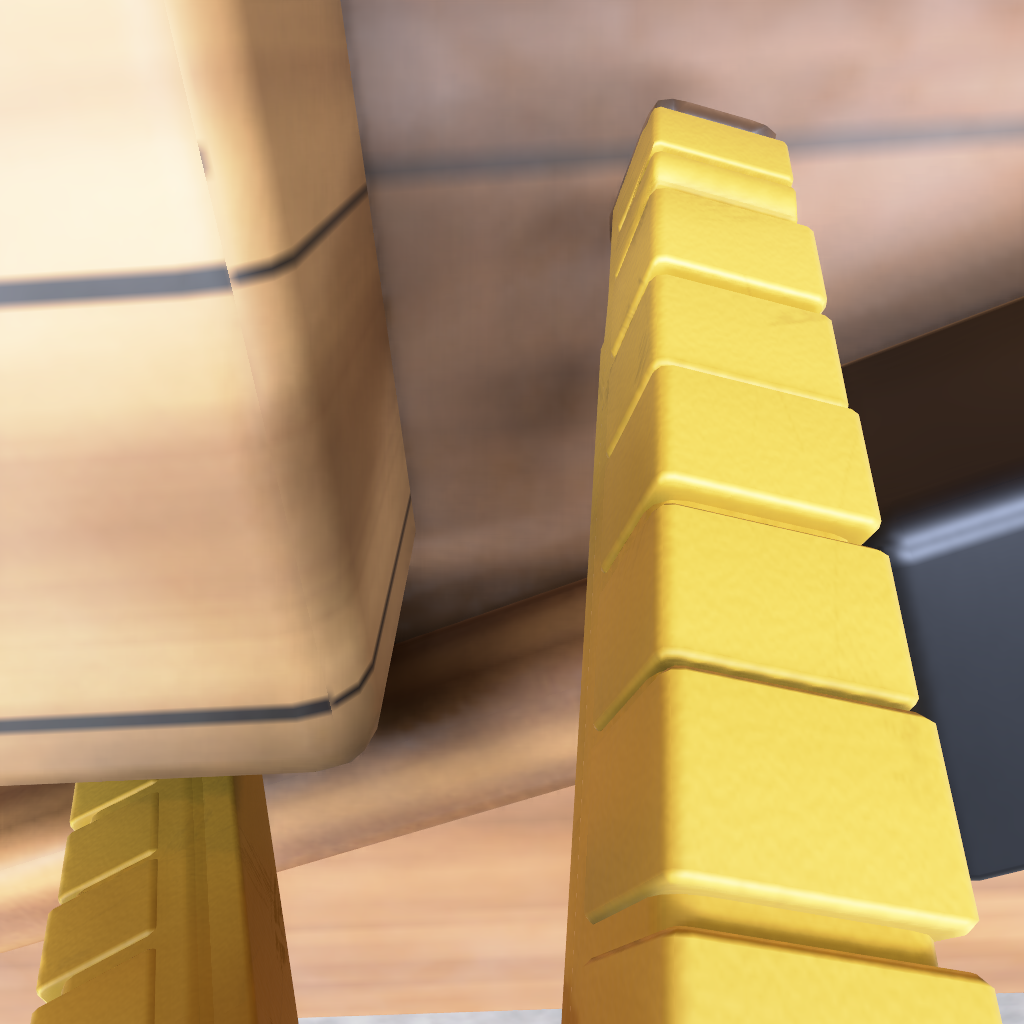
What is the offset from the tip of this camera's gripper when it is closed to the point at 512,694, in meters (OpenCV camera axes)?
(-0.005, 0.017, -0.006)

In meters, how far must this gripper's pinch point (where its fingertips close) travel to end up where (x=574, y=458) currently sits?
0.03

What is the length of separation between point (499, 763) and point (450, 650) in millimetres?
22

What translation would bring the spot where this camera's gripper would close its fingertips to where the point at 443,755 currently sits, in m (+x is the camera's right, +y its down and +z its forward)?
(-0.017, 0.028, -0.002)

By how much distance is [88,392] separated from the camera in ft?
0.24

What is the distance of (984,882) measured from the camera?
204 millimetres

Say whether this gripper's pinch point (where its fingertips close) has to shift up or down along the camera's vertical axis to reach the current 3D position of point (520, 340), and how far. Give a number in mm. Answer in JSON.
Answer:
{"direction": "up", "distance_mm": 43}

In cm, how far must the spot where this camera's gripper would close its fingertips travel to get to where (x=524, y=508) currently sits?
1.7

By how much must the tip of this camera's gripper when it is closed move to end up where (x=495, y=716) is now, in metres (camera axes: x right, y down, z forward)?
(-0.008, 0.021, -0.005)

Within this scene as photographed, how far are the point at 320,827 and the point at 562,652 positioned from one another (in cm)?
5.8

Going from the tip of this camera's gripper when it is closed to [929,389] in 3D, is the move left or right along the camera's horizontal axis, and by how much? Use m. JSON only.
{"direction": "right", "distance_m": 0.054}

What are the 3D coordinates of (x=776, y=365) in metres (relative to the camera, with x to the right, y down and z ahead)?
(0.022, -0.012, 0.065)

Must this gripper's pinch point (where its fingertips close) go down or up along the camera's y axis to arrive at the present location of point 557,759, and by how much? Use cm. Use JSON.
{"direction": "down", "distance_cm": 2.9}

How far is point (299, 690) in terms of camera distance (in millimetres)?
92

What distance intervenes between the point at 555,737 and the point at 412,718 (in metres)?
0.03

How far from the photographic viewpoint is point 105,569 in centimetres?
8.3

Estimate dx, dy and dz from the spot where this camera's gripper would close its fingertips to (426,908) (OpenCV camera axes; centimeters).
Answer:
(-2.8, 9.1, 6.9)

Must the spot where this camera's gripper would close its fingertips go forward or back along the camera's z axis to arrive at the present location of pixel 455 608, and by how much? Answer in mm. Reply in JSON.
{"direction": "forward", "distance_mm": 20}

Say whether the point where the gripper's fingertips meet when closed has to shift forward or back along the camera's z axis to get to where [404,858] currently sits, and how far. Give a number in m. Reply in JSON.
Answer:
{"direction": "forward", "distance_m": 0.059}

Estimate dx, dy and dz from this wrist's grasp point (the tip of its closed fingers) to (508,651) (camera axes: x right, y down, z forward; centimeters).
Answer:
(-0.6, 1.1, 0.0)
